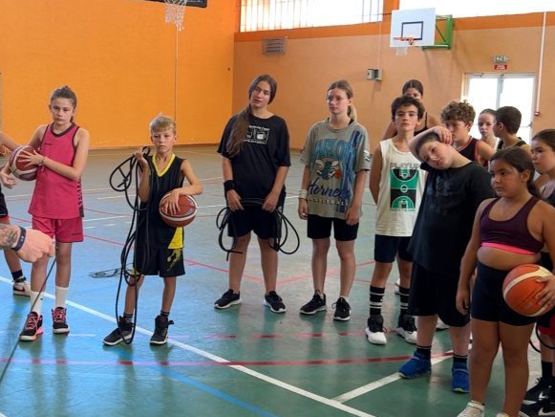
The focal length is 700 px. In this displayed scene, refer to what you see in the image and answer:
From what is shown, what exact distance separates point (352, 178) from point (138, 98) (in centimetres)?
1597

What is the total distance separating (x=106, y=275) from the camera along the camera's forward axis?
645 centimetres

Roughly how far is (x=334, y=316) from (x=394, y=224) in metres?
0.93

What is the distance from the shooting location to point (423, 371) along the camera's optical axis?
174 inches

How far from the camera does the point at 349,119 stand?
17.7ft

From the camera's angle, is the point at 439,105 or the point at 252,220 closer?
the point at 252,220

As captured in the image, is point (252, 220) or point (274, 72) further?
point (274, 72)

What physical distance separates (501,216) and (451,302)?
0.74 m

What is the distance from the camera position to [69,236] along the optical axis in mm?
4770

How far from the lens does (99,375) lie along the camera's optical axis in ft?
13.5

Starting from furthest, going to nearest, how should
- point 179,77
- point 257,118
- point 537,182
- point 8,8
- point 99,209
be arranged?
1. point 179,77
2. point 8,8
3. point 99,209
4. point 257,118
5. point 537,182

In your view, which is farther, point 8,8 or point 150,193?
point 8,8

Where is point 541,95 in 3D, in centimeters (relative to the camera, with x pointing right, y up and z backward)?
(610, 264, -1693)

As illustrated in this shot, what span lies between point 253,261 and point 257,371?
3121 mm

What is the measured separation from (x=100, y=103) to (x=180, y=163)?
1552 cm

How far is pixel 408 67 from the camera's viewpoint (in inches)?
744

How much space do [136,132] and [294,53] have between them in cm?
539

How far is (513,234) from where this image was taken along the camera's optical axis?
11.4ft

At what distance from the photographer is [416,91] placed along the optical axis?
580 cm

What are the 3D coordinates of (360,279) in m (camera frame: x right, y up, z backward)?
(0.79, -0.68, -6.81)

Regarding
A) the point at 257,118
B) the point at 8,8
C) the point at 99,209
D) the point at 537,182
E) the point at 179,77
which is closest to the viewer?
the point at 537,182

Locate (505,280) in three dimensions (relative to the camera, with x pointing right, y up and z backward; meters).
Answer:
(1.06, -0.34, -3.40)

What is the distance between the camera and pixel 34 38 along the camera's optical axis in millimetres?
17629
